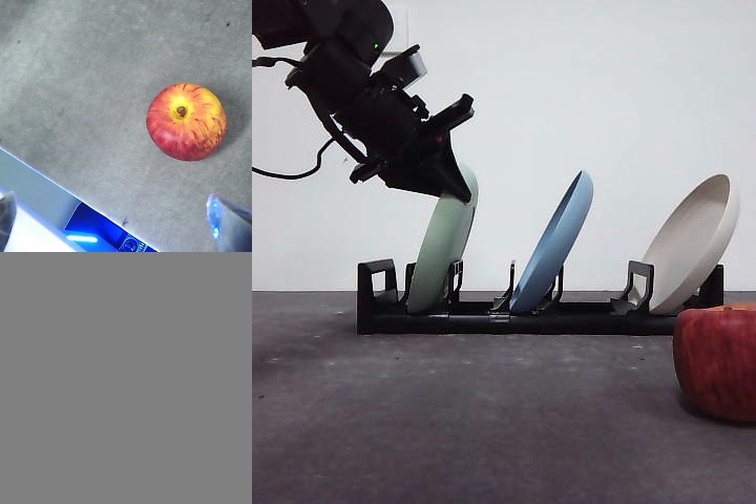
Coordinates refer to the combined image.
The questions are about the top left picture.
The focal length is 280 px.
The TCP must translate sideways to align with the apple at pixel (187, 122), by 6.4 centimetres right.
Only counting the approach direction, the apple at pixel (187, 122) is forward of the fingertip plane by 12.1 centimetres.
